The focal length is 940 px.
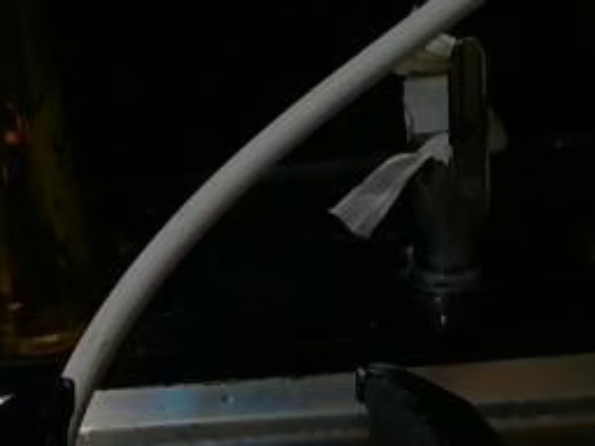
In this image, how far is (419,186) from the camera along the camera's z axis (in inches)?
15.72

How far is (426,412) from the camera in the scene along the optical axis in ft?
0.318

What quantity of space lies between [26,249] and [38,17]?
10.2 centimetres

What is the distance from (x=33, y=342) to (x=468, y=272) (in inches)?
7.79

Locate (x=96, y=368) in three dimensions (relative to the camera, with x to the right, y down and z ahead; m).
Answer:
(-0.058, 0.041, 0.262)

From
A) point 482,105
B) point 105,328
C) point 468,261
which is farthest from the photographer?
point 468,261

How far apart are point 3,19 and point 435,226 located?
0.200 meters

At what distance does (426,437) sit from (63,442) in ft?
0.117

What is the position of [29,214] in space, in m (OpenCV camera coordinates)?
(-0.118, -0.005, 0.398)

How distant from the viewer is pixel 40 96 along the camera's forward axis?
0.384 meters

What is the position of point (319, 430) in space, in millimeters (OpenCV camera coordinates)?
(8, 86, 389)

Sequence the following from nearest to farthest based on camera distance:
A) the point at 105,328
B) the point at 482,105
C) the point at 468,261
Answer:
1. the point at 105,328
2. the point at 482,105
3. the point at 468,261

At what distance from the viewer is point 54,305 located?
0.414 meters

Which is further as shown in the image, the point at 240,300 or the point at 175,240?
the point at 240,300

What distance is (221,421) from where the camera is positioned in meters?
0.392

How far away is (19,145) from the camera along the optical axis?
15.19 inches

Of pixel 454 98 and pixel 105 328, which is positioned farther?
pixel 454 98

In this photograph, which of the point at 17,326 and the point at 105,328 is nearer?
the point at 105,328

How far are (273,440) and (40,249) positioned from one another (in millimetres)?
132

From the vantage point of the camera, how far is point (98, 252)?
43.2 cm

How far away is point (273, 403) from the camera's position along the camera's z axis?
1.300ft

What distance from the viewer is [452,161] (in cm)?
37.9

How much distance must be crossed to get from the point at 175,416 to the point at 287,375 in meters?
0.051
